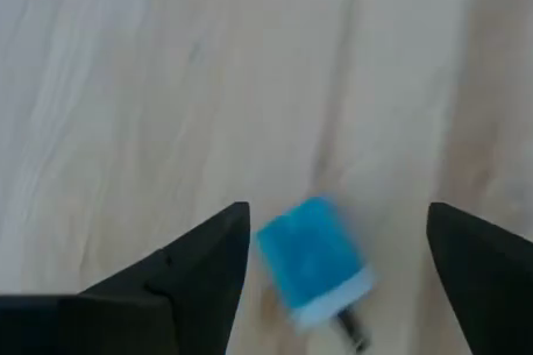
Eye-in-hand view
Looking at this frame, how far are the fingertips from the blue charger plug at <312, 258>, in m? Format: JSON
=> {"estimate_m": 0.016}
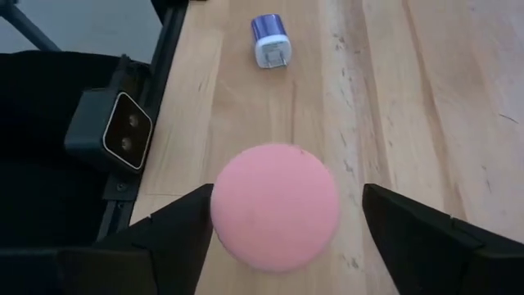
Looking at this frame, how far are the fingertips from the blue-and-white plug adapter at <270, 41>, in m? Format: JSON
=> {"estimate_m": 0.155}
